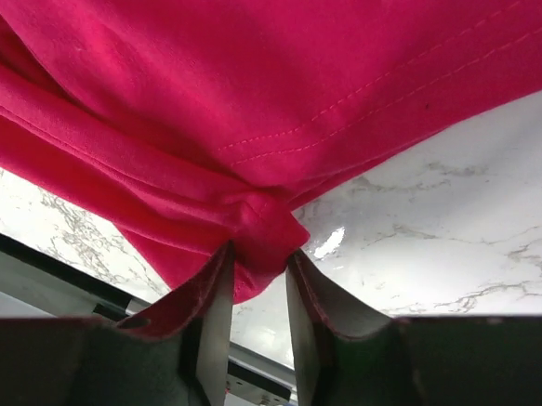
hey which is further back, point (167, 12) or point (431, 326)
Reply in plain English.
Between point (167, 12) and point (431, 326), the one lying at greater depth is point (167, 12).
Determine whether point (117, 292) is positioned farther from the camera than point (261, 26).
Yes
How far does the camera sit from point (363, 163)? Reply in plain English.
Relative to the camera, point (363, 163) sits at a depth of 11.7 cm.
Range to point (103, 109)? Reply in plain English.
Point (103, 109) sits 12.2 cm from the camera.
